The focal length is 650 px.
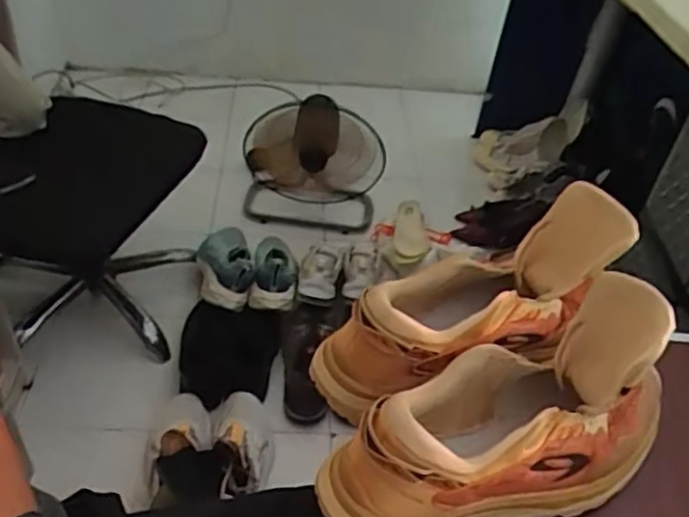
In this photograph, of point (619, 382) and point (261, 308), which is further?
point (261, 308)

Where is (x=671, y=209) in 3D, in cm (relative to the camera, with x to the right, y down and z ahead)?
(59.0, -8.8, 117.5)

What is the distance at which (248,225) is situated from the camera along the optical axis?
5.590ft

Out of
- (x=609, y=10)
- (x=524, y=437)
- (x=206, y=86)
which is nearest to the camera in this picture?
(x=524, y=437)

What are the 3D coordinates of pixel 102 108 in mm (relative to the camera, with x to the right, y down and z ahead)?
(-521, -323, 1401)

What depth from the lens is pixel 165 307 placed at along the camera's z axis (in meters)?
1.477

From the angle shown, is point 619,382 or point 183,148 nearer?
point 619,382

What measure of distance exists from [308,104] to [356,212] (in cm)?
32.3

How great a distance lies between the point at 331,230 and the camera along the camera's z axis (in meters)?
1.659

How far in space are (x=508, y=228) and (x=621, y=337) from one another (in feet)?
4.158

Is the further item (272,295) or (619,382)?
(272,295)

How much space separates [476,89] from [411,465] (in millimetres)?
1976

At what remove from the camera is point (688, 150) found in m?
1.115

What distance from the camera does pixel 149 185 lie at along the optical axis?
57.47 inches

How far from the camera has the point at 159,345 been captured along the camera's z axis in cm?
133.3

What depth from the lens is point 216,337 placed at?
4.720 feet

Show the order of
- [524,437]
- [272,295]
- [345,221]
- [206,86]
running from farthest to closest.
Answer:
[206,86], [345,221], [272,295], [524,437]

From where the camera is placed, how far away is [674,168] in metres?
1.156

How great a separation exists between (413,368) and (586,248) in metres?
0.186

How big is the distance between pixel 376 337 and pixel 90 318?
105.2 cm

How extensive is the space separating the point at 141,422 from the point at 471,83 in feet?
5.057

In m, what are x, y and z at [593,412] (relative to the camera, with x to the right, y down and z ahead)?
(0.192, 0.119, 0.501)

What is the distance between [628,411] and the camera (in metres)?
0.527
